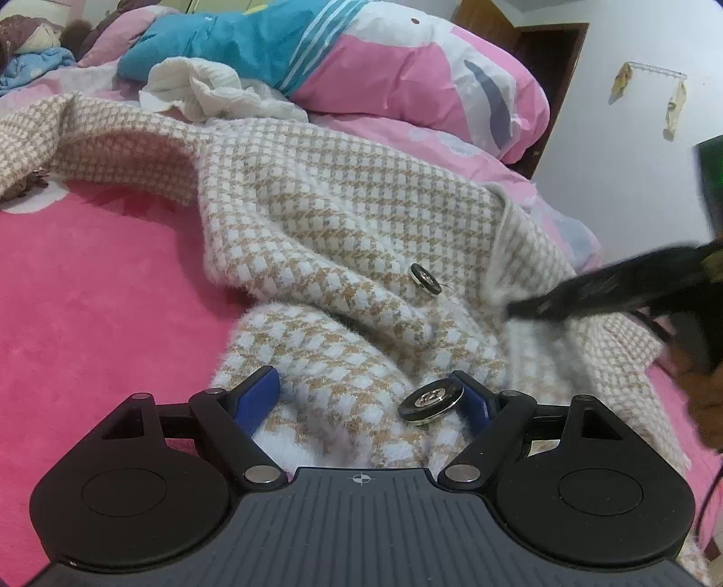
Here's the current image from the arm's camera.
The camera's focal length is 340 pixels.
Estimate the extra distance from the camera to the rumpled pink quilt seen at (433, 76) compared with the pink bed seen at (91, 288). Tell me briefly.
Roughly 17.0 in farther from the camera.
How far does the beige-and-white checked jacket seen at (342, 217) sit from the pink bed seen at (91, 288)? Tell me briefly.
6.6 in
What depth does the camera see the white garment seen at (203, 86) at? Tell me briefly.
Estimated at 15.8 in.
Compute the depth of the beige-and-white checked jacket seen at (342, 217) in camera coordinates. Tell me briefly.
Approximately 8.5 in.
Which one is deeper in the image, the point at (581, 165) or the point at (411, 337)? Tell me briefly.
Probably the point at (581, 165).
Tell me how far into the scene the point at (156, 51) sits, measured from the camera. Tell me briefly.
About 16.2 in from the camera.
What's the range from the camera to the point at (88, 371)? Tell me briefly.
Its depth is about 4.2 in.
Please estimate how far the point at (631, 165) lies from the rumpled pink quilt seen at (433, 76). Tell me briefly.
That's roughly 53.8 in.
